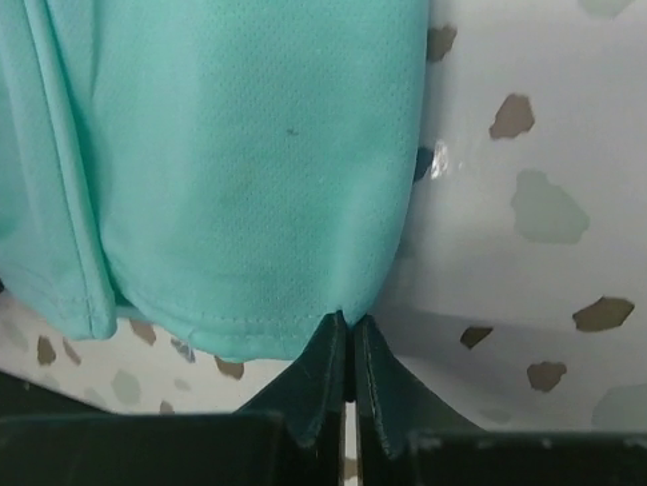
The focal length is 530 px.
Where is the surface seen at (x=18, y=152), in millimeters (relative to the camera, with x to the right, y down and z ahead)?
(-104, -31, 185)

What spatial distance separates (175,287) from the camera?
0.160m

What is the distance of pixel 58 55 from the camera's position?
0.528 feet

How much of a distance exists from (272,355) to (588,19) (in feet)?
0.387

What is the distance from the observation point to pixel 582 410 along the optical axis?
130 mm

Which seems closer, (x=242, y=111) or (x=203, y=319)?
(x=242, y=111)

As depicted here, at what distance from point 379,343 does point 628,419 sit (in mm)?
68

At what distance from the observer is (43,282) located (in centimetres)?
19.8

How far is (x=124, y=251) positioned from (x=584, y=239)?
13.3 centimetres

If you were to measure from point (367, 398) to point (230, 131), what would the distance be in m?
0.079

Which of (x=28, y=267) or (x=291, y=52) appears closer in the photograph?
(x=291, y=52)

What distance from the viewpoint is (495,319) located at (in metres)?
0.133

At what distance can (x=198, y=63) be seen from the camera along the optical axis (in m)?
0.132

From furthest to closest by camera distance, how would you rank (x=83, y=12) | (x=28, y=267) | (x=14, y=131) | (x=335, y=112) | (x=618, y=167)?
1. (x=28, y=267)
2. (x=14, y=131)
3. (x=83, y=12)
4. (x=335, y=112)
5. (x=618, y=167)

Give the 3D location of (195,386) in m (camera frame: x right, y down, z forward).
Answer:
(-0.049, 0.055, 0.203)

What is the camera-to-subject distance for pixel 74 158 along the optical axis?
16.5cm

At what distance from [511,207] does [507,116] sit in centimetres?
2.1

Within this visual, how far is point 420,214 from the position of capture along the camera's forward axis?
13.3cm

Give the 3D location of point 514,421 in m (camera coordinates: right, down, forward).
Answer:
(0.053, 0.050, 0.141)

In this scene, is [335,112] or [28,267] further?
[28,267]

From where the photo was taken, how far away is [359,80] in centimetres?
12.2

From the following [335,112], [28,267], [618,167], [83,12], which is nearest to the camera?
[618,167]
